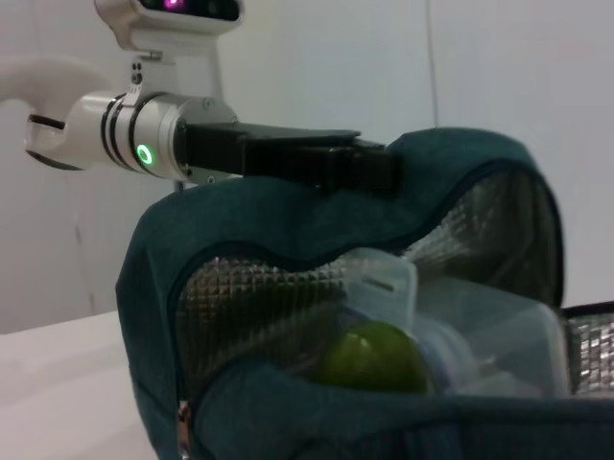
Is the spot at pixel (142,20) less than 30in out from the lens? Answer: yes
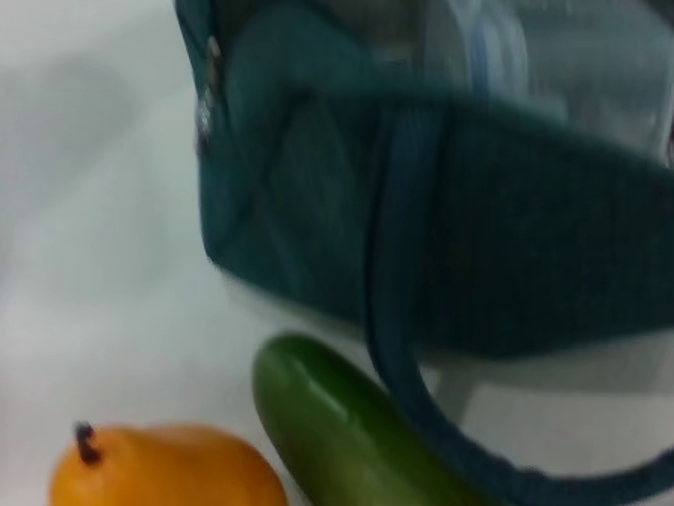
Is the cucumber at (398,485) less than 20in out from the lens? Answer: yes
